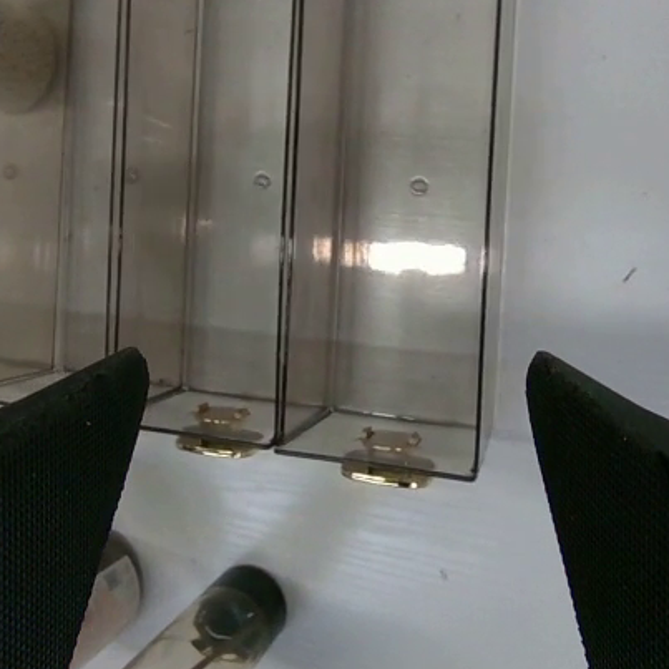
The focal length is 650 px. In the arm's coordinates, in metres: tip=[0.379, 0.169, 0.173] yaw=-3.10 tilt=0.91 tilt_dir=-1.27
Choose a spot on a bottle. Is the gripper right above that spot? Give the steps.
Bottle: at (218, 641)
Going straight down, the gripper lands at: (456, 323)
Gap right in the picture ≈ -0.095 m
Gap up in the picture ≈ -0.139 m
Picture right, in the arm's axes = (cos(yaw), sin(yaw)) = (cos(-3.10), sin(-3.10)) = (-0.999, -0.042)
Picture up, in the arm's axes = (-sin(yaw), cos(yaw)) = (0.042, -0.999)
Move = gap right × picture right + gap up × picture up = -0.095 × (-0.999, -0.042) + (-0.139) × (0.042, -0.999) = (0.089, 0.143) m
Target = tip + move = (0.379, 0.169) + (0.089, 0.143) = (0.468, 0.312) m
Length of the move = √(0.089² + 0.143²) = 0.168 m
Lined up (within 0.02 m)? 0.168 ≥ 0.02, so no
